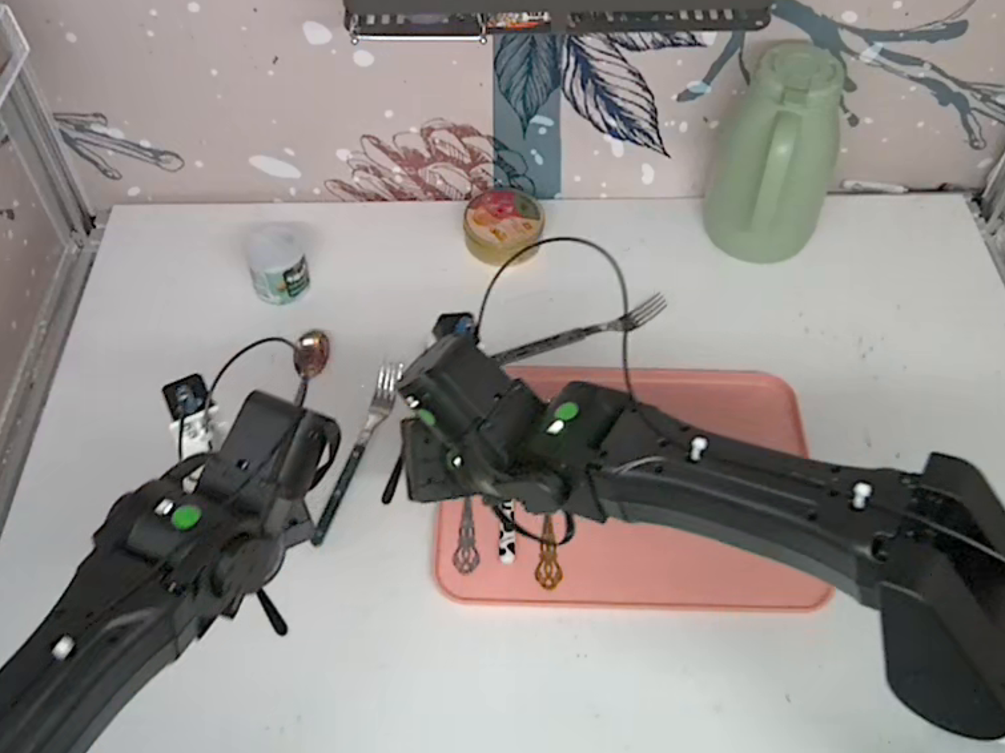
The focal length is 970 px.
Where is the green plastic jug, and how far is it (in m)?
(767, 184), 1.031 m
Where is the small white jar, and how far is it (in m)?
(280, 256), 1.112 m
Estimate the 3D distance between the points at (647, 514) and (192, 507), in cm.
27.0
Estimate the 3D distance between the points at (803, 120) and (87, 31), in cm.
79.4
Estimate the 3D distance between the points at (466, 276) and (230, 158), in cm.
33.8
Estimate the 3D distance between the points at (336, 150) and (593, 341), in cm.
41.2
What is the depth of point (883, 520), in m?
0.503
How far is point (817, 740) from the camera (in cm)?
83.4
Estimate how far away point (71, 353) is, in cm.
110.9
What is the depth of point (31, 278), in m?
1.191
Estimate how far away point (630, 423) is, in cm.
60.8
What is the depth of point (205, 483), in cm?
61.5
